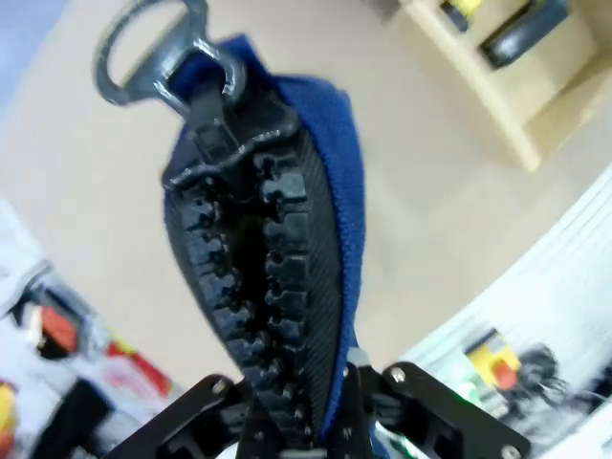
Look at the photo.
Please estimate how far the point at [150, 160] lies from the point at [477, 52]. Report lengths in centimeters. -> 36.9 cm
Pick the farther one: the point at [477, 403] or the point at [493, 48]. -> the point at [477, 403]
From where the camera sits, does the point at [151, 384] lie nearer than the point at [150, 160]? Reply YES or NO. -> NO
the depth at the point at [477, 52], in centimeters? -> 29.9 cm
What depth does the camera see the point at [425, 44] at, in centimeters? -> 24.8 cm
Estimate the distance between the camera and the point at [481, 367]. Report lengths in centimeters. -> 53.5 cm
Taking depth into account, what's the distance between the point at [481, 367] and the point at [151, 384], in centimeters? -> 129.9 cm
